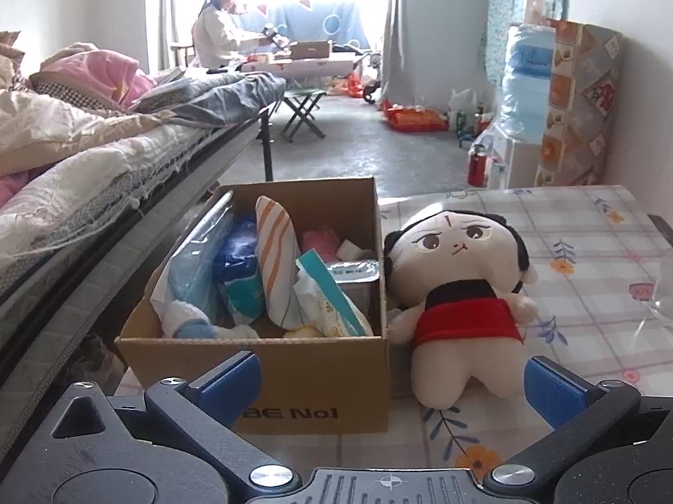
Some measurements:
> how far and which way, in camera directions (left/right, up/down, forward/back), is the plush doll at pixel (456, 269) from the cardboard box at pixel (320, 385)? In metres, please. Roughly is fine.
0.11 m to the right, then 0.08 m up, then 0.08 m forward
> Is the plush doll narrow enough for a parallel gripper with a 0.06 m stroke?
no
